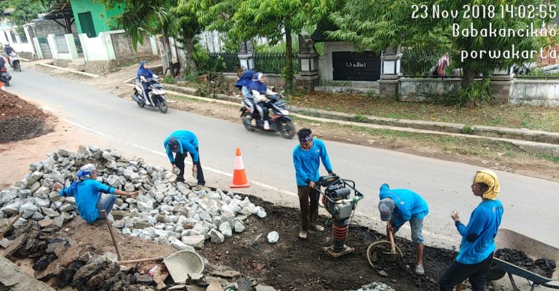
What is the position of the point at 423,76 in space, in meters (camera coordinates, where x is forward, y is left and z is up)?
(12.30, -4.68, 2.23)

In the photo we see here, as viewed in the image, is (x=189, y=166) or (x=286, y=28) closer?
(x=189, y=166)

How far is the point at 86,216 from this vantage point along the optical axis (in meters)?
5.51

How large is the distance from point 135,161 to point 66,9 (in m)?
26.2

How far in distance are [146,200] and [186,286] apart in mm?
2518

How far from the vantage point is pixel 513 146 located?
8617mm

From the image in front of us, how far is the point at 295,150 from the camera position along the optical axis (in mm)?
5379

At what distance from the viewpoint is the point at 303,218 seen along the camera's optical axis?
5.51m

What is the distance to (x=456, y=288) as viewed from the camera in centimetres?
420

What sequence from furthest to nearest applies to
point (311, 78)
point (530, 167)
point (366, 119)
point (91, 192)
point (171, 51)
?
point (171, 51) → point (311, 78) → point (366, 119) → point (530, 167) → point (91, 192)

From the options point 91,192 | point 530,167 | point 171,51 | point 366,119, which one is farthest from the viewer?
point 171,51

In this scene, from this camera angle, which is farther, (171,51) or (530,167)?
(171,51)

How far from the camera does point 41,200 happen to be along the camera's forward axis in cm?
598

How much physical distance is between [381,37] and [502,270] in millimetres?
7599

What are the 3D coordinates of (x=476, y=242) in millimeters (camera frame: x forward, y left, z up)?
(3711, -1924, -952)

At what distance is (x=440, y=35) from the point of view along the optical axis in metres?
11.6

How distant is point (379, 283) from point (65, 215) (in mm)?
4696

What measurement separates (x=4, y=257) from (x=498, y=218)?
581 cm

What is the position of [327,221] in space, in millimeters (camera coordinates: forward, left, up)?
(5812, -733, -1165)

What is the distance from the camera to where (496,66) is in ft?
34.4

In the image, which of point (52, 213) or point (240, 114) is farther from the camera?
point (240, 114)

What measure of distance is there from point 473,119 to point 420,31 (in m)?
2.76

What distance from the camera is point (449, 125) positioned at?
387 inches
